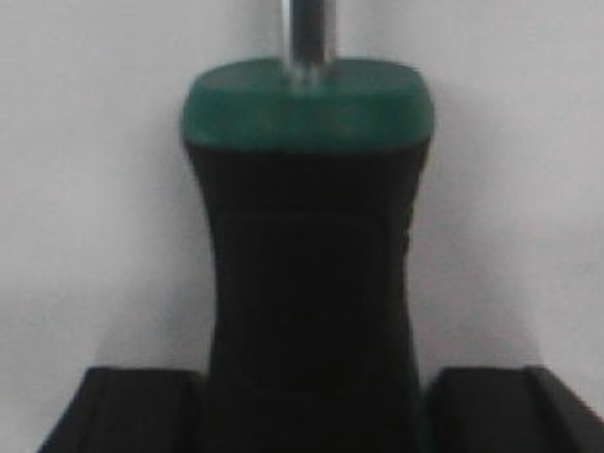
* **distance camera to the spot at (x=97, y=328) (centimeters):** 12
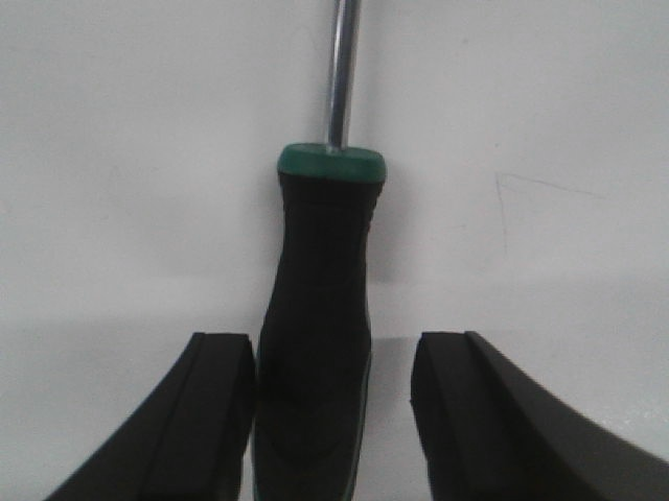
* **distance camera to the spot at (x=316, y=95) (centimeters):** 12
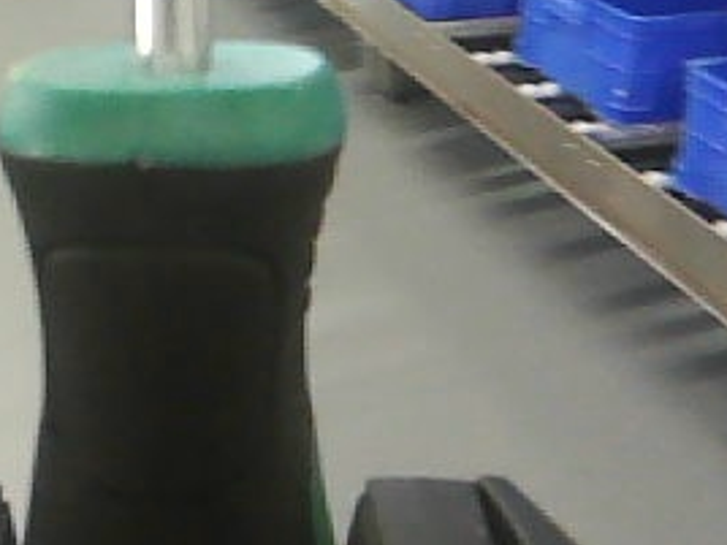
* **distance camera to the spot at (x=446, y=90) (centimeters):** 215
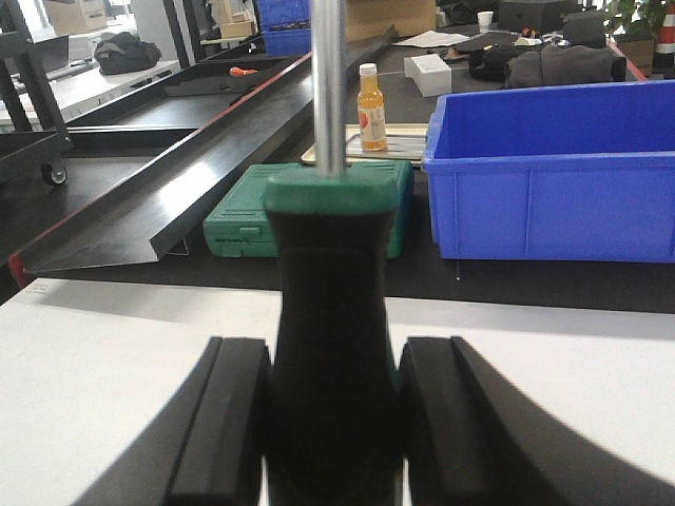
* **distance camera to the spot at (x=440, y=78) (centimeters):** 159
